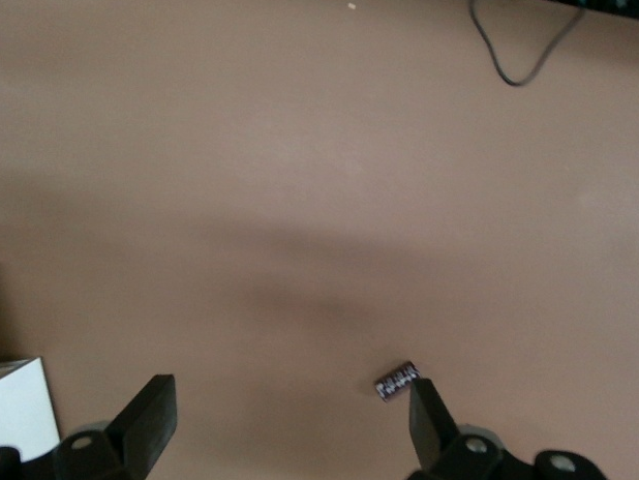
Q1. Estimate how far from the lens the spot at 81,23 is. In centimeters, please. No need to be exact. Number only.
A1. 51

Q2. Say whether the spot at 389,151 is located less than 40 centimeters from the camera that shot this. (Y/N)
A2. N

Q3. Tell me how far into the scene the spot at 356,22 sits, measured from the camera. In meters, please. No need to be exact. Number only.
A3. 0.51

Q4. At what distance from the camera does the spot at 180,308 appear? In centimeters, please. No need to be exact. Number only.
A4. 56

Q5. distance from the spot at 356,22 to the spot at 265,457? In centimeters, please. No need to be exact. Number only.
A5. 62

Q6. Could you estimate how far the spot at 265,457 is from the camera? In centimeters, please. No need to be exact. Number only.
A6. 59

